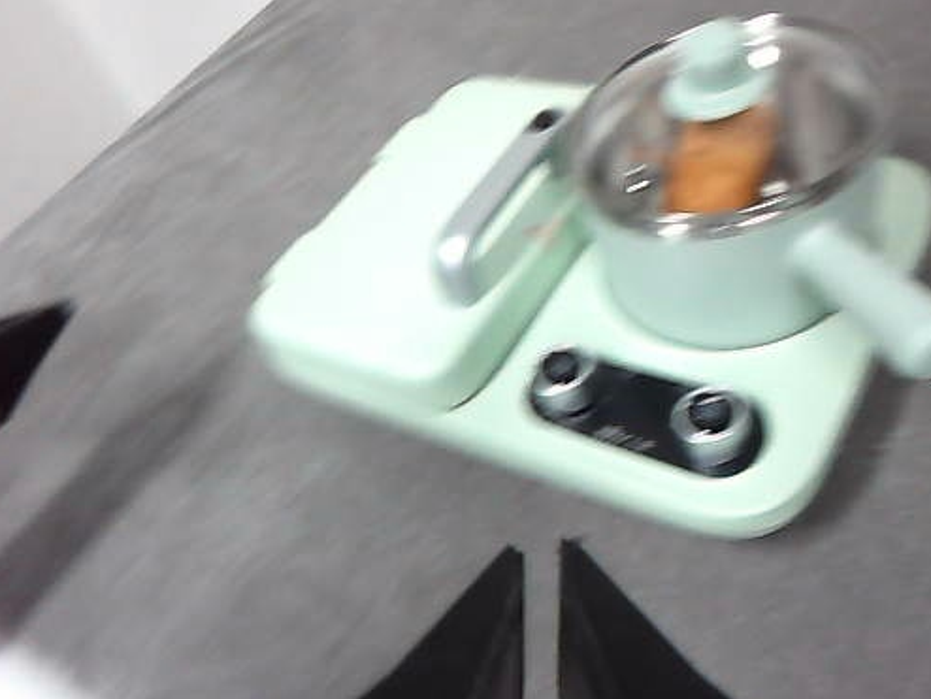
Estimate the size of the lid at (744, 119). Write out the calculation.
Physical size ≈ 15.0 cm
Endpoints: (583, 186), (877, 64)
Size in the image = √((877 − 583)² + (186 − 64)²) = 318 px
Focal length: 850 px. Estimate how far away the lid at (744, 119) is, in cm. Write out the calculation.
Distance from the camera = focal length × physical size / size in the image = 850 × 15.0 / 318 = 40.1 cm
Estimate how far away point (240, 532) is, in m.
0.53
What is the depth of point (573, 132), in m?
0.44
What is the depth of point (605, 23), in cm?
79.0
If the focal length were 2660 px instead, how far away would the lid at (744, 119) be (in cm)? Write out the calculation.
Distance from the camera = focal length × physical size / size in the image = 2660 × 15.0 / 318 = 125.5 cm
